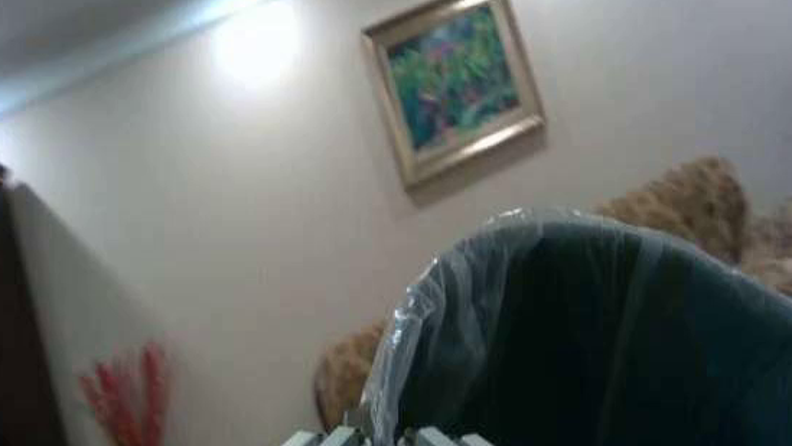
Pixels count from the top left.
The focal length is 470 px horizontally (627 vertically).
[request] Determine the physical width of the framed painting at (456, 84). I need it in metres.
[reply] It measures about 0.79 meters.
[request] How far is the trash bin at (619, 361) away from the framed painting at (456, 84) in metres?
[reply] My estimate is 2.29 meters.
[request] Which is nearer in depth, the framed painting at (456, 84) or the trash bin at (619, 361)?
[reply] The trash bin sits closer.
